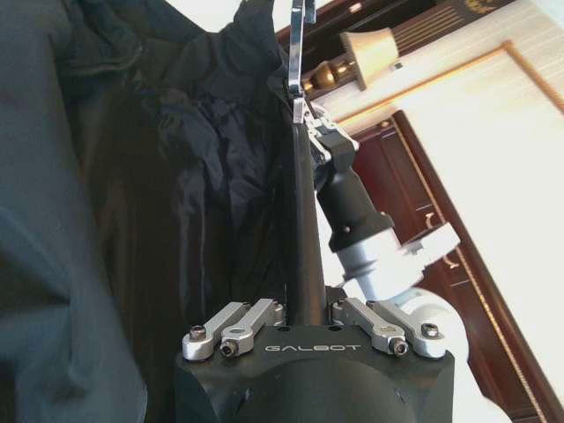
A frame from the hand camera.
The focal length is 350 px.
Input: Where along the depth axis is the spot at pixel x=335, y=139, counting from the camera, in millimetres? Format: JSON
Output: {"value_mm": 331}
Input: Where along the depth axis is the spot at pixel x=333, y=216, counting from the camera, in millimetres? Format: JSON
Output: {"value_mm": 345}
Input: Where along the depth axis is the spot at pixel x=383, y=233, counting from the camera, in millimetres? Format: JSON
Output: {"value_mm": 324}
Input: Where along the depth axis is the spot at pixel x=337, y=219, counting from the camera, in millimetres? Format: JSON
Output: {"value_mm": 341}
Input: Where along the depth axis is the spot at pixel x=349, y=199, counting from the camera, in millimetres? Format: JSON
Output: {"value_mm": 334}
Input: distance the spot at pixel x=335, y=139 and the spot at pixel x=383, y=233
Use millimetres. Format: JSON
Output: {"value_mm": 100}
